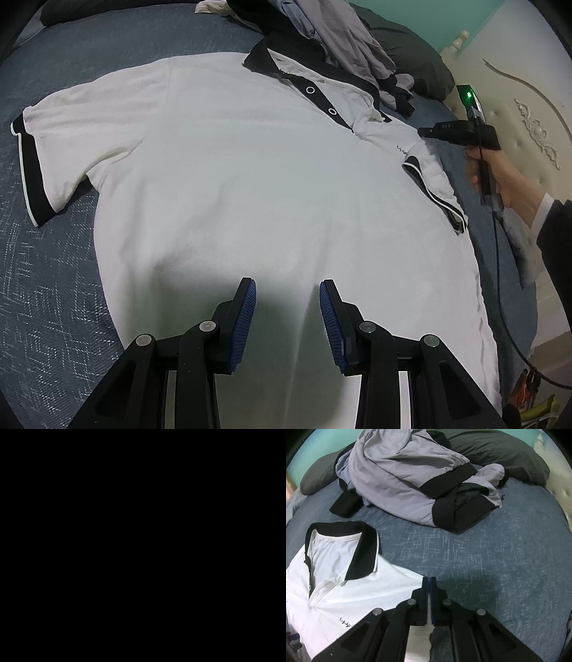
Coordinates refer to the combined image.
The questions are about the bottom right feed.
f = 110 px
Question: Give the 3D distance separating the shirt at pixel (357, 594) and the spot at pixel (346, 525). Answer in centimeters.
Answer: 13.1 cm

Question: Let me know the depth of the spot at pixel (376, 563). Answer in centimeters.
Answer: 15.5 cm

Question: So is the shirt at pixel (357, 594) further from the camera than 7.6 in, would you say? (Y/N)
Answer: N

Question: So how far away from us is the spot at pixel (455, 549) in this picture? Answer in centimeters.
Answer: 17.4 cm

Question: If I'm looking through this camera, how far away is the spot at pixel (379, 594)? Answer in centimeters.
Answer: 13.4 cm

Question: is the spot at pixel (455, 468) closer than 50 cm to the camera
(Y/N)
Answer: Y

